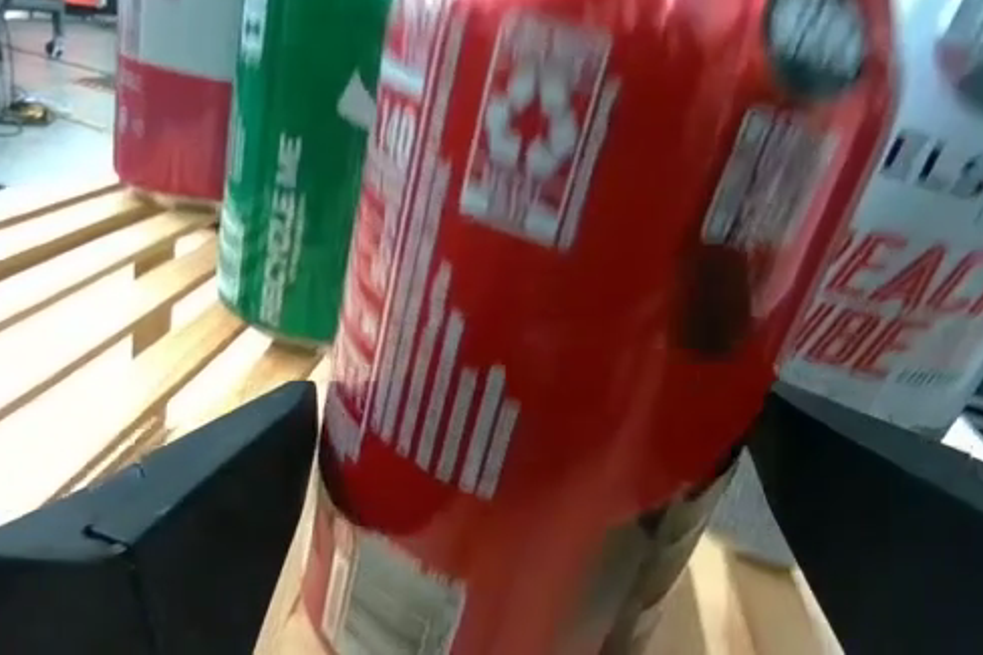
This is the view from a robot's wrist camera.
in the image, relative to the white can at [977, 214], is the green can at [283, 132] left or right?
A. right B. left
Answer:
B.
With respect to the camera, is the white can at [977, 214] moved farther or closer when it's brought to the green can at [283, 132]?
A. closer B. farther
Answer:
B.
